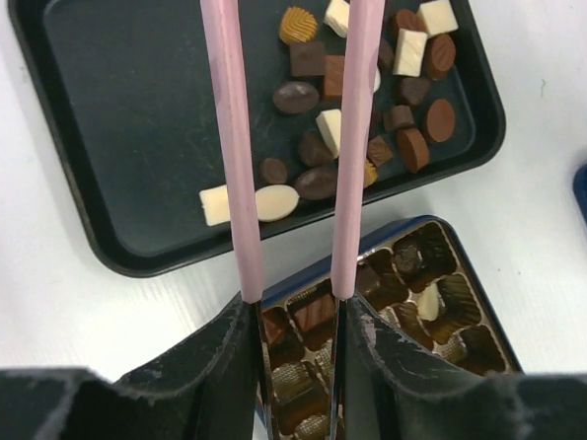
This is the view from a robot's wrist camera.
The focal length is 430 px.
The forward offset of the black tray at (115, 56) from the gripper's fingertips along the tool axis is 23.8 cm.
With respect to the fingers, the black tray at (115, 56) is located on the left.
